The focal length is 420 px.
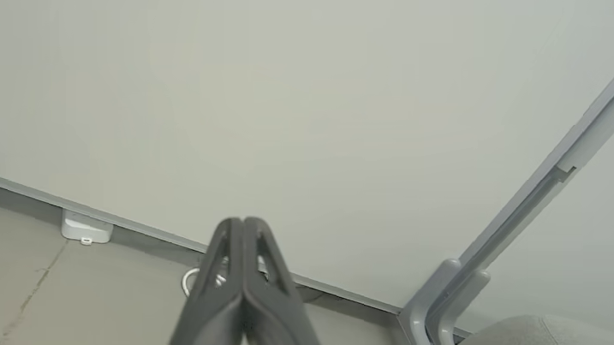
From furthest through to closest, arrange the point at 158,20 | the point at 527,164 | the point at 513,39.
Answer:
the point at 527,164 → the point at 513,39 → the point at 158,20

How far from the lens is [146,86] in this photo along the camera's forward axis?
2.137 ft

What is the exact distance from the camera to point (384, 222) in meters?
0.83

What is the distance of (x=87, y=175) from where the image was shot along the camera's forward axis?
705 millimetres

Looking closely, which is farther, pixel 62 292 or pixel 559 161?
pixel 559 161

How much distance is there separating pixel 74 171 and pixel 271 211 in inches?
14.23

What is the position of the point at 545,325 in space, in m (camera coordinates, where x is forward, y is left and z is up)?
(0.614, -0.335, -0.217)

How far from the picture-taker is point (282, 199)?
78.0 cm

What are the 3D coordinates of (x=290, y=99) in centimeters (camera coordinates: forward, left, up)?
(69.3, 2.7, 11.8)

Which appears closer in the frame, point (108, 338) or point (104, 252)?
point (108, 338)

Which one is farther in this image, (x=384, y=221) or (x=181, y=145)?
(x=384, y=221)

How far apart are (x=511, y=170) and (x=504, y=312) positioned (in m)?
0.38

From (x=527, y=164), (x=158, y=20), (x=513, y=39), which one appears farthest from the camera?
(x=527, y=164)

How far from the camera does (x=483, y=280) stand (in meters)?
0.93

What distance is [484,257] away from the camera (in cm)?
90.7

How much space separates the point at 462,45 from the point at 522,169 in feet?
0.90

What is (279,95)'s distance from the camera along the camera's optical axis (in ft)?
2.26

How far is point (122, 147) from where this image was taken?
27.23 inches

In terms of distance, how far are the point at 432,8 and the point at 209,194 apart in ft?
1.54

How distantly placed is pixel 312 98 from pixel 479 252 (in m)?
0.49

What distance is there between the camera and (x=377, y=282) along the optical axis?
905 mm

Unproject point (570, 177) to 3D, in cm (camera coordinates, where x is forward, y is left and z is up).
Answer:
(83.2, -48.6, -1.1)

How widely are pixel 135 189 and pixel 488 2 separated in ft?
2.11
